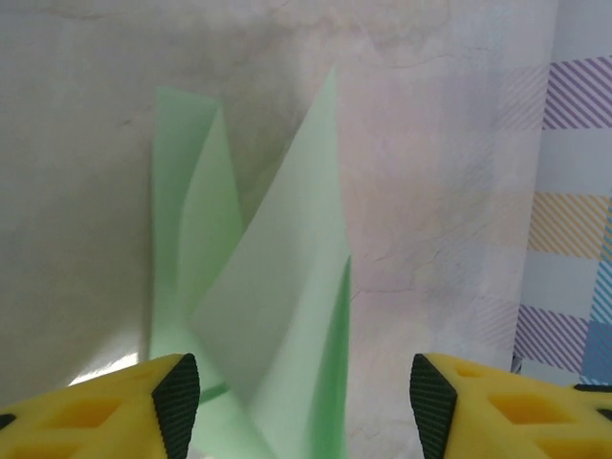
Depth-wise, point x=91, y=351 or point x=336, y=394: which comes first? point x=91, y=351
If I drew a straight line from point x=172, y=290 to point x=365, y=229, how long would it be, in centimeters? 10cm
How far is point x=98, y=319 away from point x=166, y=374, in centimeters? 3cm
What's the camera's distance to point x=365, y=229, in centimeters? 19cm
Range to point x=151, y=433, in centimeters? 7cm
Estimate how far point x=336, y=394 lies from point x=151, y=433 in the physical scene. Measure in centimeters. 13cm
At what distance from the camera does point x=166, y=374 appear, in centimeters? 8cm
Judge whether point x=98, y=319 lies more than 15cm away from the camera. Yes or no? no
